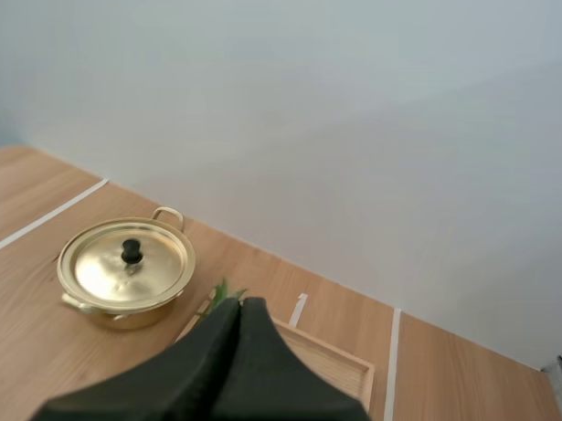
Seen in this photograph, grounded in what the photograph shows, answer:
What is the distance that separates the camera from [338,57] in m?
0.452

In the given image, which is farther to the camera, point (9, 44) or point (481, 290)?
point (9, 44)

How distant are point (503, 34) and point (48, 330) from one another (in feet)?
2.115

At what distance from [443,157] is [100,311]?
47.0cm

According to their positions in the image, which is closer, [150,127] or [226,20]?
[226,20]

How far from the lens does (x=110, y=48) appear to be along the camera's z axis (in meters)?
0.556

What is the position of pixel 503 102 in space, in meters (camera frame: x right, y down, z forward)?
(0.265, -0.128, 0.416)

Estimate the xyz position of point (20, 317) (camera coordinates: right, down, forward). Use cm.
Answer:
(-33.5, 13.8, 45.1)

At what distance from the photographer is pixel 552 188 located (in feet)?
1.463

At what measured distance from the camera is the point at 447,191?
0.492 metres

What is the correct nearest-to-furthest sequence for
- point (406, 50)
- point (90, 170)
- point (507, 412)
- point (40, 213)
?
point (406, 50)
point (507, 412)
point (40, 213)
point (90, 170)

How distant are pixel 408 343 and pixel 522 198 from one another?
0.921ft

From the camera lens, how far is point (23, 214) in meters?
0.589

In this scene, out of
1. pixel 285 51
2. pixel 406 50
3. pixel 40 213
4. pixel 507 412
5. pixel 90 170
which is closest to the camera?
pixel 406 50

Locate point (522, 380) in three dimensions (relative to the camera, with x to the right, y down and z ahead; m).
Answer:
(0.395, 0.279, 0.567)

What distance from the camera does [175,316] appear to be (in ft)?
1.669

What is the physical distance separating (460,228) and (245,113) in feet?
1.182

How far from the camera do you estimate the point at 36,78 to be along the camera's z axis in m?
0.634

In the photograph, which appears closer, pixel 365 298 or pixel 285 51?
pixel 285 51

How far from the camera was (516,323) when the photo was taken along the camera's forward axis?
563mm

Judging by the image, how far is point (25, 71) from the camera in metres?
0.635

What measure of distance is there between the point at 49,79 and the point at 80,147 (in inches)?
4.98

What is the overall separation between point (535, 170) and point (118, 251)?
55.6 cm
